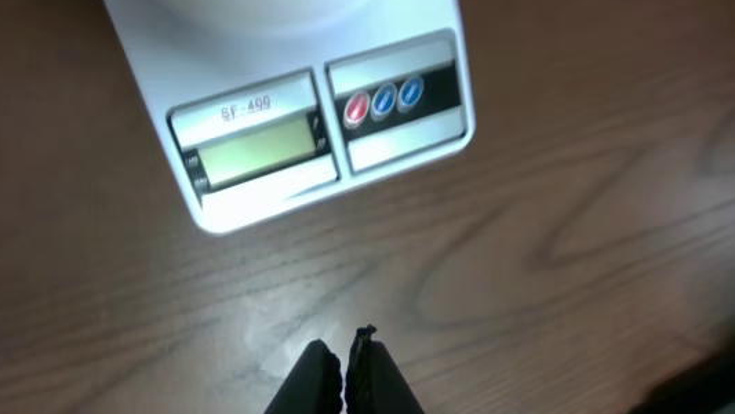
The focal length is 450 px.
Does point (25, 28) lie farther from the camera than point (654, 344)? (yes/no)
No.
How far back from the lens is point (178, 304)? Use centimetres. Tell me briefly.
Somewhere near 22.5 centimetres.
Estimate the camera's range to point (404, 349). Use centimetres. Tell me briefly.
Roughly 27.2 centimetres from the viewpoint.
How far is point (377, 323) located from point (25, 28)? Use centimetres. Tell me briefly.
Approximately 22.3 centimetres.
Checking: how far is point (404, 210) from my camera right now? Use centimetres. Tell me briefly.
I'd say 25.5 centimetres.
